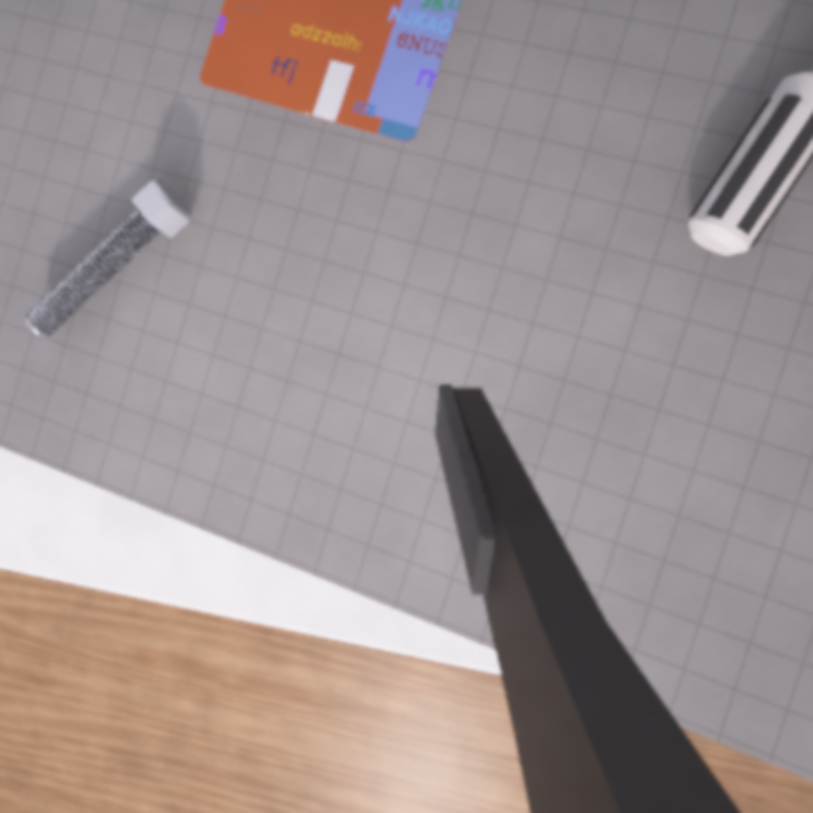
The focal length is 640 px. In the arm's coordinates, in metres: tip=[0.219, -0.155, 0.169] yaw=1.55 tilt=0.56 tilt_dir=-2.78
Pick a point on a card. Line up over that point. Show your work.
Card: at (330, 41)
Spot straight below the gripper: (338, 377)
Gap right in the image ≈ -0.003 m
Gap up in the image ≈ 0.121 m
Image right, in the arm's axes = (cos(yaw), sin(yaw)) = (cos(1.55), sin(1.55)) = (0.021, 1.000)
Image up, in the arm's axes = (-sin(yaw), cos(yaw)) = (-1.000, 0.021)
Move = gap right * image right + gap up * image up = -0.003 * (0.021, 1.000) + 0.121 * (-1.000, 0.021) = (-0.121, 0.000) m
Target = tip + move = (0.219, -0.155) + (-0.121, 0.000) = (0.098, -0.155) m
Distance to move = sqrt((-0.121)^2 + 0.000^2) = 0.121 m
Lined up already (within 0.02 m)? 0.121 >= 0.02, so no
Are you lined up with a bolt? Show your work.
Bolt: at (111, 256)
Spot straight below the gripper: (338, 377)
Gap right in the image ≈ -0.080 m
Gap up in the image ≈ 0.043 m
Image right, in the arm's axes = (cos(yaw), sin(yaw)) = (cos(1.55), sin(1.55)) = (0.021, 1.000)
Image up, in the arm's axes = (-sin(yaw), cos(yaw)) = (-1.000, 0.021)
Move = gap right * image right + gap up * image up = -0.080 * (0.021, 1.000) + 0.043 * (-1.000, 0.021) = (-0.045, -0.079) m
Target = tip + move = (0.219, -0.155) + (-0.045, -0.079) = (0.174, -0.234) m
Distance to move = sqrt((-0.045)^2 + (-0.079)^2) = 0.091 m
Lined up (within 0.02 m)? 0.091 >= 0.02, so no
